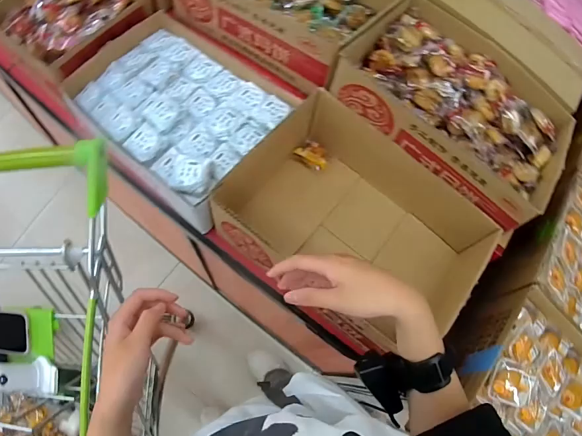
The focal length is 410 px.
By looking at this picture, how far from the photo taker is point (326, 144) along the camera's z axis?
0.759 meters

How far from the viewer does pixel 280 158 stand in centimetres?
74.7

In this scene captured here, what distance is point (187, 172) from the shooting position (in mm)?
632

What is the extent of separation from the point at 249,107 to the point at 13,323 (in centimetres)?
55.7

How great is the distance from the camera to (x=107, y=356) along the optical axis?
0.342m

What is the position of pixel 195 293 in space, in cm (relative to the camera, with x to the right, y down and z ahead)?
(-32.3, 25.2, 132.6)

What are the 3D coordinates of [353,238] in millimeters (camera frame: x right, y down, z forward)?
(114, 36, 739)

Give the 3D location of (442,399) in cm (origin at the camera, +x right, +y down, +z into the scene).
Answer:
(15.0, 17.3, 34.7)

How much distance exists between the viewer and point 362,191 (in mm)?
761

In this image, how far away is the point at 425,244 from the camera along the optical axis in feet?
2.432

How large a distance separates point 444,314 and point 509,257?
22.5cm

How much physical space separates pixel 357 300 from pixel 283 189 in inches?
16.38

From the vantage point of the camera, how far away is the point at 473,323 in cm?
66.5

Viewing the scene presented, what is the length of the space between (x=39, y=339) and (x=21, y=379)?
89 mm

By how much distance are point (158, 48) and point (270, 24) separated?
0.265 m

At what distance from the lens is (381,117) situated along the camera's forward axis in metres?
0.617

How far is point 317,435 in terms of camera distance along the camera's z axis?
0.833ft
